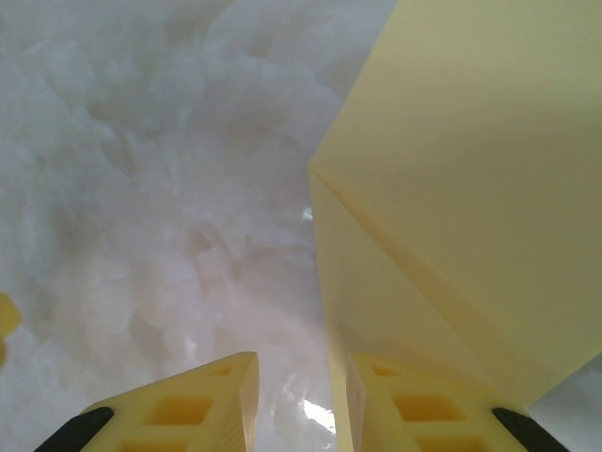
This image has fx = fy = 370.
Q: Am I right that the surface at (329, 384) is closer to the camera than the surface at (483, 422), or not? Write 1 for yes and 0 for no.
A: 0
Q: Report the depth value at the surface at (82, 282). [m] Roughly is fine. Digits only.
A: 0.18
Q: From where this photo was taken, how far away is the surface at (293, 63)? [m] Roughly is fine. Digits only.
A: 0.13
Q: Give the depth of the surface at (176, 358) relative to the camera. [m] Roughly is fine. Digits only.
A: 0.15
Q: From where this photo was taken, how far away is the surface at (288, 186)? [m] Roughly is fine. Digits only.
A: 0.13
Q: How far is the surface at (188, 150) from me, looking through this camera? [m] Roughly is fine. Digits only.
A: 0.15
